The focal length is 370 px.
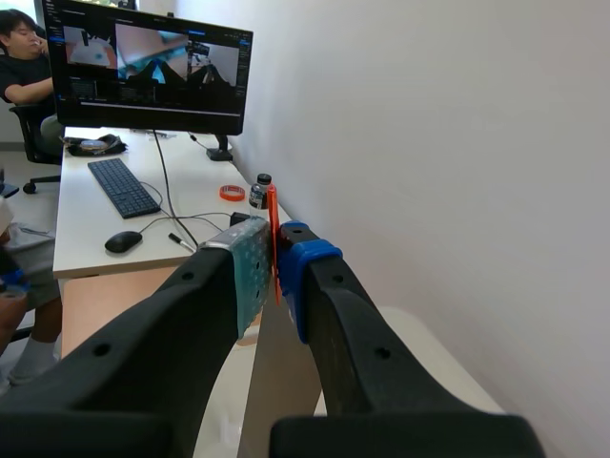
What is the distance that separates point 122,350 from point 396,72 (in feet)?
2.915

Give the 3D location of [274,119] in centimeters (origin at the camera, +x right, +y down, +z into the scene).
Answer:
(-13.2, -39.7, 138.5)

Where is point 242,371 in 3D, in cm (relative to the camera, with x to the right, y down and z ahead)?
(-9.2, 19.6, 50.3)

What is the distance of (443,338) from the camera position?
796 millimetres

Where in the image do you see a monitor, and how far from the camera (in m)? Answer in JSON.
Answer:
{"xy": [143, 76], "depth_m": 1.209}

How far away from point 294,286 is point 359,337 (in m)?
0.040

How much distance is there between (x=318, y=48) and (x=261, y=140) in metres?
0.503

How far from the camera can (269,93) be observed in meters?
1.403

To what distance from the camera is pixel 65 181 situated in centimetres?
122.4

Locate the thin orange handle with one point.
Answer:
[274,229]

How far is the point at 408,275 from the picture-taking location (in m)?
0.870

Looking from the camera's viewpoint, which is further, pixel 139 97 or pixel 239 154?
pixel 239 154

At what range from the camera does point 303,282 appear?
106 mm

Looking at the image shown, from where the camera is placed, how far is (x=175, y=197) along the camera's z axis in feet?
4.167

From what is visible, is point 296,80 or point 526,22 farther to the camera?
point 296,80

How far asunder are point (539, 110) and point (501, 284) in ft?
0.988

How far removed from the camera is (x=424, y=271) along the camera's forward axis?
82.4cm

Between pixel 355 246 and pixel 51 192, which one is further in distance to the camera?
pixel 51 192

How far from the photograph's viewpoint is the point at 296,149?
1261 mm
